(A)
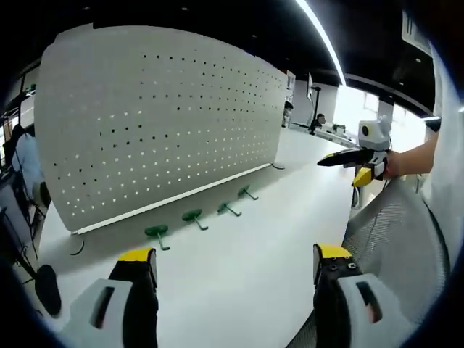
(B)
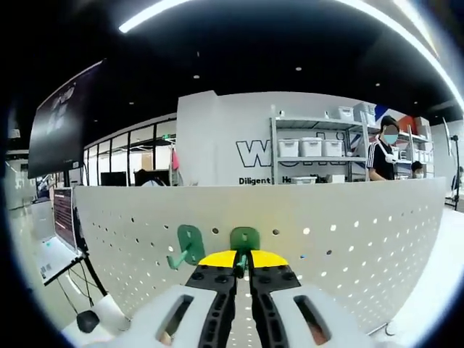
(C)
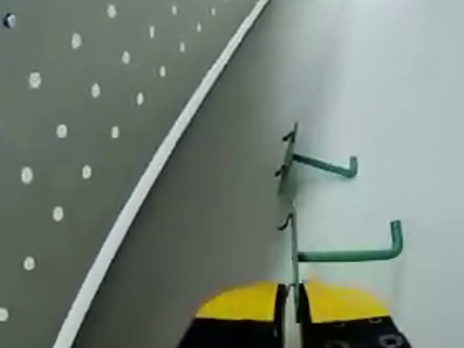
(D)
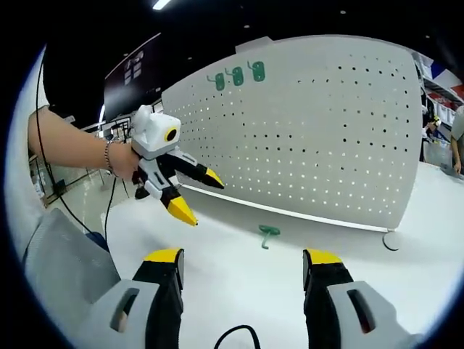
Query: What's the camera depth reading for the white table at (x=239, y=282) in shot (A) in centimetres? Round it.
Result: Around 18 cm
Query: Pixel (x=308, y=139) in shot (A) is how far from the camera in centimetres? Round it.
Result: Around 141 cm
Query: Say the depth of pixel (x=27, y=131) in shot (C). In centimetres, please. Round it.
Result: Around 12 cm
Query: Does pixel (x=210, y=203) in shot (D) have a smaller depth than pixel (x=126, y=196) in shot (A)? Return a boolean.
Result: False
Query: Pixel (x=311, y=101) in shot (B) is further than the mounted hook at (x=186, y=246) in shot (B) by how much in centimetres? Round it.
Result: Around 220 cm
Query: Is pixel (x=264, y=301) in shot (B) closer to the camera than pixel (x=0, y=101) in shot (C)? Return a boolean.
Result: True
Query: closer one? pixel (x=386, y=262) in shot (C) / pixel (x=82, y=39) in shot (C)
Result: Pixel (x=82, y=39) in shot (C)
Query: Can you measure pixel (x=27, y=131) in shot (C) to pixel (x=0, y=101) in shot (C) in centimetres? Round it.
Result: Around 2 cm
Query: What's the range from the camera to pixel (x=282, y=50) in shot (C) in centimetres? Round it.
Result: Around 28 cm
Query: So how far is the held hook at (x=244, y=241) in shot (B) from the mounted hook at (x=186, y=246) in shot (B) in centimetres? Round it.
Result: Around 6 cm
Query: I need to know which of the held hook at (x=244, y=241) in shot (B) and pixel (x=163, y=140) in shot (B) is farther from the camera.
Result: Pixel (x=163, y=140) in shot (B)
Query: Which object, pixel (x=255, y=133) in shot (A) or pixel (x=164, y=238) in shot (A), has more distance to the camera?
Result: Pixel (x=255, y=133) in shot (A)
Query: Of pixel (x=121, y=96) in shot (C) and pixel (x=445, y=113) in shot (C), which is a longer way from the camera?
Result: Pixel (x=445, y=113) in shot (C)
